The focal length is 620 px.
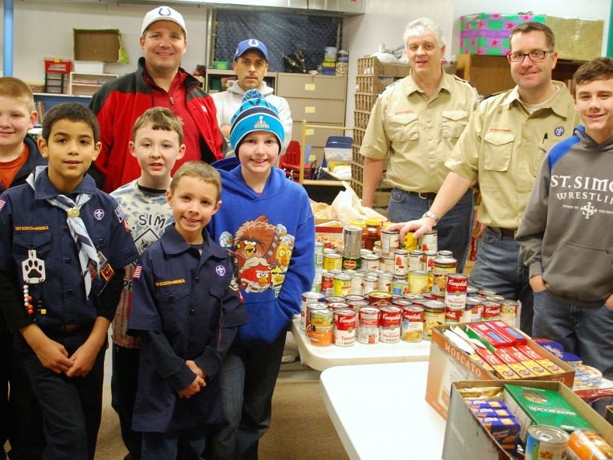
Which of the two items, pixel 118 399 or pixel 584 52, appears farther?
pixel 584 52

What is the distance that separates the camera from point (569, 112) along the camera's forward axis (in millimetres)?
2644

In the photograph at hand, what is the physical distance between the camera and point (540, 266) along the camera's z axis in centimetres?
220

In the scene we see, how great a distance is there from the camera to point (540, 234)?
7.38ft

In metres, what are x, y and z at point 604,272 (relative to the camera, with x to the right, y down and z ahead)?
(0.98, 0.14, 2.02)

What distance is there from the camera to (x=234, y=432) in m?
2.08

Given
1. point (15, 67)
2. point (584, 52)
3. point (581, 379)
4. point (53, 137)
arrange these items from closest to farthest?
point (581, 379)
point (53, 137)
point (584, 52)
point (15, 67)

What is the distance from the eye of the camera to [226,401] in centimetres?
204

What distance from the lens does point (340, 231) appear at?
243cm

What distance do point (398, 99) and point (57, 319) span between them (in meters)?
2.25

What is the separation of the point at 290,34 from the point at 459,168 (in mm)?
8175

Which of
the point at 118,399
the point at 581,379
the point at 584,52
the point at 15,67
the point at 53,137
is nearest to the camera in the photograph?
the point at 581,379

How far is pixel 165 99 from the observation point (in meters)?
2.65

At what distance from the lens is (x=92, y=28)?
32.4 feet

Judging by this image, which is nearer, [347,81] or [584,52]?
[584,52]

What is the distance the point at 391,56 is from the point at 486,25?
3.24 feet

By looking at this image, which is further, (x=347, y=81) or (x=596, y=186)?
(x=347, y=81)

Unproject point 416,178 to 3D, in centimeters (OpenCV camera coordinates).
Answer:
(60, -28, 337)

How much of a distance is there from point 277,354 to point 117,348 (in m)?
0.59

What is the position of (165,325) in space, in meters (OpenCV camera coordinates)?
(-0.42, 0.29, 1.89)

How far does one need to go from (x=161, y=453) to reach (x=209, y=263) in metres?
0.61

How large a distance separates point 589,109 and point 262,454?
6.50ft

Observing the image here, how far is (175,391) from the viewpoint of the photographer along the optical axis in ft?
6.30
